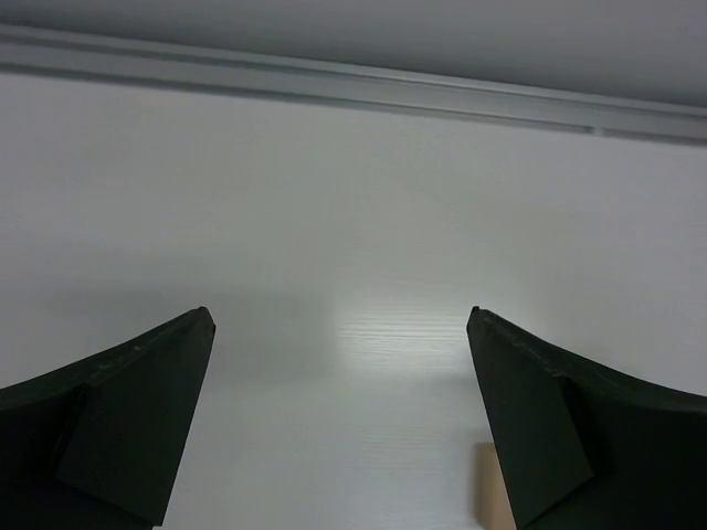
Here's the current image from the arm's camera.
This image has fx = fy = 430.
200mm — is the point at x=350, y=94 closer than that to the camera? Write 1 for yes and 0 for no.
0
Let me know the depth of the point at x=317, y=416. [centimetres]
39.7cm.
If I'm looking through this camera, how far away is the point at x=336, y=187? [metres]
0.422m.
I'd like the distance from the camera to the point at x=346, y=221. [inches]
16.5in.
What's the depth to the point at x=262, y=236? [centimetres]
40.7cm.
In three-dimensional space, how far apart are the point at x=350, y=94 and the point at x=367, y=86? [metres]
0.019m.
